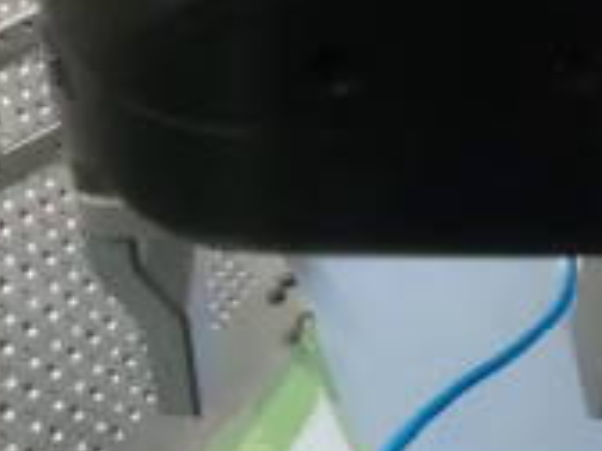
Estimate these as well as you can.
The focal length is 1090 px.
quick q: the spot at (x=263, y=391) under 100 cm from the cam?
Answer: yes
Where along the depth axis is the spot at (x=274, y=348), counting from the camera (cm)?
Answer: 67.3 cm
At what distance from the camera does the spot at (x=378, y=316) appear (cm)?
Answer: 87.3 cm
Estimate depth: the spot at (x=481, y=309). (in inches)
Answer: 40.2 in
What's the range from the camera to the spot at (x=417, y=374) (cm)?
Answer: 87.8 cm
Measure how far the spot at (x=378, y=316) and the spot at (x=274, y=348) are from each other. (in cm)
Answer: 21.5 cm
